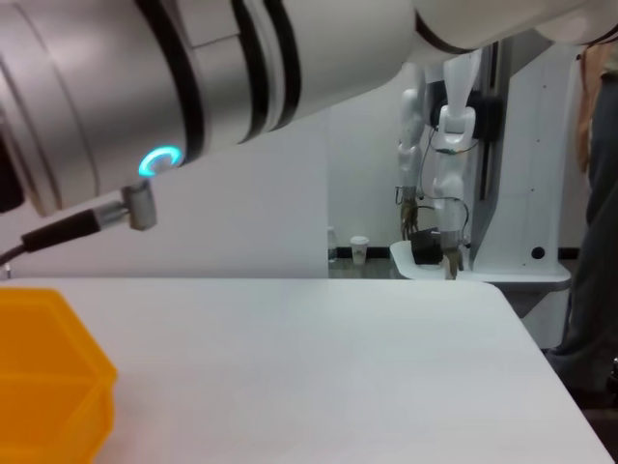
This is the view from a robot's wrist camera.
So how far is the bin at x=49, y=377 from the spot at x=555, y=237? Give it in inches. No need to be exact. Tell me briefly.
73 inches
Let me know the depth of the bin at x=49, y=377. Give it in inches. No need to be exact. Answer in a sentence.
It's 15 inches away.
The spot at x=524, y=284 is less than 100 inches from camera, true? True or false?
True
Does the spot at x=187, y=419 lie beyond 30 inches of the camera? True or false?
False
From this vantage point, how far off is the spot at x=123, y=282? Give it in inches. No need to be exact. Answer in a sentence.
That's 28 inches.
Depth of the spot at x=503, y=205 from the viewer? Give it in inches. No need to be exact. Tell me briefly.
76 inches or so.
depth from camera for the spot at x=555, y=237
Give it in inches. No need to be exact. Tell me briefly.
Looks like 77 inches.
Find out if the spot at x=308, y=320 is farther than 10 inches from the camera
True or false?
True
